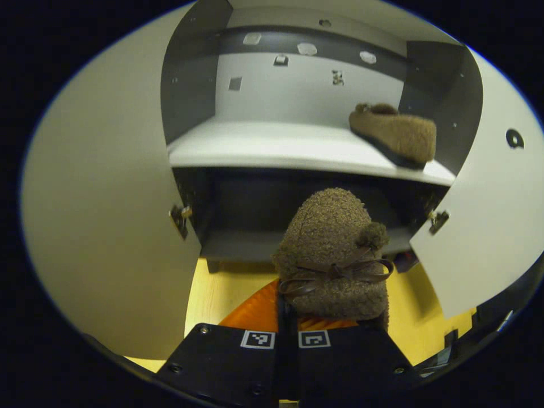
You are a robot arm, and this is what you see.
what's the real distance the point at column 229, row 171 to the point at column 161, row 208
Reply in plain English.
The estimated distance from the point at column 161, row 208 to the point at column 229, row 171 is 34.9 centimetres.
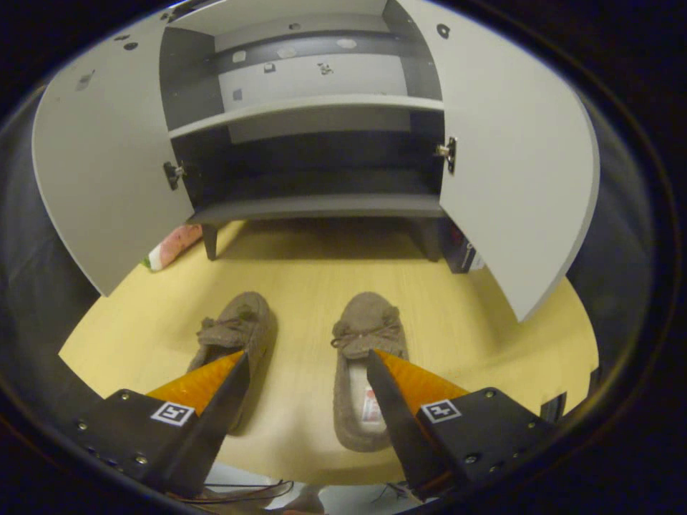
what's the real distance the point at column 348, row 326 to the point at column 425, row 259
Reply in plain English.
The estimated distance from the point at column 425, row 259 to the point at column 348, row 326 is 25.4 centimetres.
